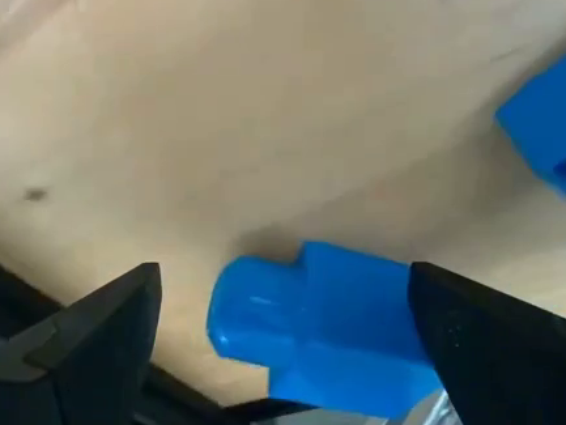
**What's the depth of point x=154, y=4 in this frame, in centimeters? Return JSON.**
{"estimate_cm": 7.3}

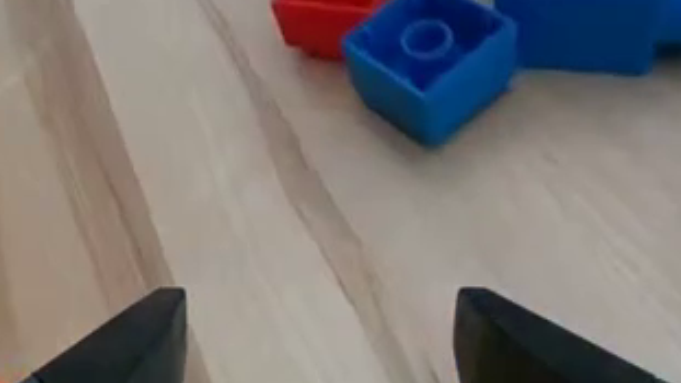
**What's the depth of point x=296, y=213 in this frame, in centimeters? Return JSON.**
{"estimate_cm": 19.1}

